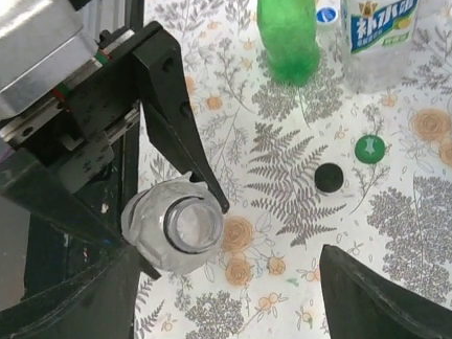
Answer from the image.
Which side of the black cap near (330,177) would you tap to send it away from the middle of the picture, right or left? left
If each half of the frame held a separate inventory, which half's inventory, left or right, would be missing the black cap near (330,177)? left
